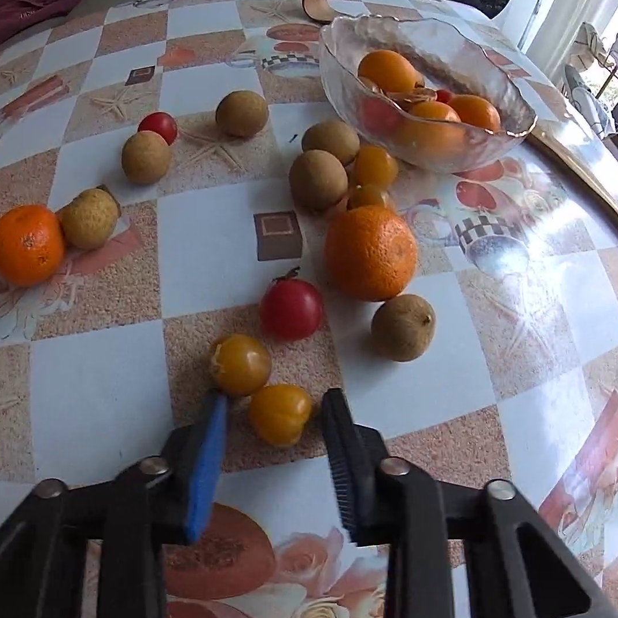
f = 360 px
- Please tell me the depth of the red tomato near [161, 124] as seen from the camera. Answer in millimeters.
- Around 162 millimeters.
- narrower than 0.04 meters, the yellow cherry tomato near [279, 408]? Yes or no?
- Yes.
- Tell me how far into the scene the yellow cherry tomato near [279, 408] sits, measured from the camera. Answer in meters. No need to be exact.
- Around 0.11 meters.
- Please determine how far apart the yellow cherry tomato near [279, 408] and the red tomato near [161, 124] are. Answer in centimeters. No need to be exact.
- Around 15 centimeters.
